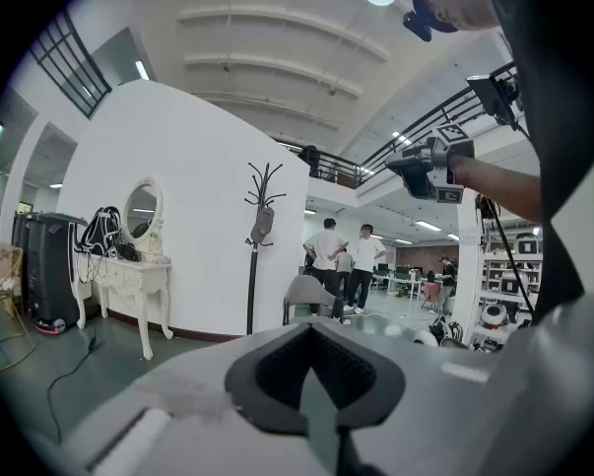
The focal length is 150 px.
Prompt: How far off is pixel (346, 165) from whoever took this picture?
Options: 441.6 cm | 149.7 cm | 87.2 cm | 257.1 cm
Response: 441.6 cm

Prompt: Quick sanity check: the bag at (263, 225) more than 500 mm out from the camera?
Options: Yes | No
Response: Yes

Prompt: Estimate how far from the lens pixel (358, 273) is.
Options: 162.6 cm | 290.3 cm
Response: 290.3 cm

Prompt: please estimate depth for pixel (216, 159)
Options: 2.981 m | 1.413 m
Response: 1.413 m

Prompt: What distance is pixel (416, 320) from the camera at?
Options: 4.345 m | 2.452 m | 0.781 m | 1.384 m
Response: 2.452 m

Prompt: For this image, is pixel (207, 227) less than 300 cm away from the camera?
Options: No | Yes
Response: Yes

